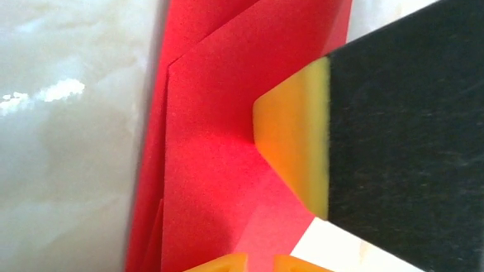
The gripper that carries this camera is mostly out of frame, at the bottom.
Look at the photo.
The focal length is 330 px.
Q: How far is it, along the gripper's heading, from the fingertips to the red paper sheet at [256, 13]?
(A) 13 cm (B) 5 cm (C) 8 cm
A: (B)
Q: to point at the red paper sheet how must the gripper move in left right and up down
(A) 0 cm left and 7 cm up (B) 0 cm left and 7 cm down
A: (A)
